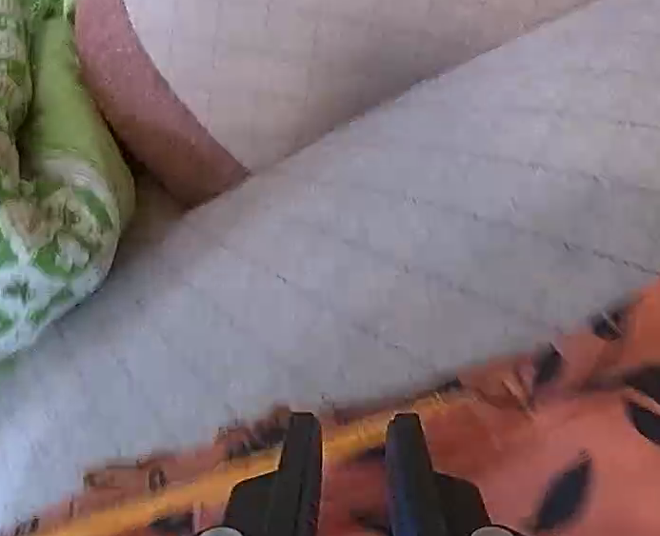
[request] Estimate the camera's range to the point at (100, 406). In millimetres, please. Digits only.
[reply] 367
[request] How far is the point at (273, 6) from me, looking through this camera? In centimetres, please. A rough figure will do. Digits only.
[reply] 38
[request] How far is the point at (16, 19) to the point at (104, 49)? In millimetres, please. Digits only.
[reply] 177
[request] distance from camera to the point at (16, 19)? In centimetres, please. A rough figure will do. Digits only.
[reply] 51
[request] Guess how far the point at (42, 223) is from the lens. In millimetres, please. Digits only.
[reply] 398
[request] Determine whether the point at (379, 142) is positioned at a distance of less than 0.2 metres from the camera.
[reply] no
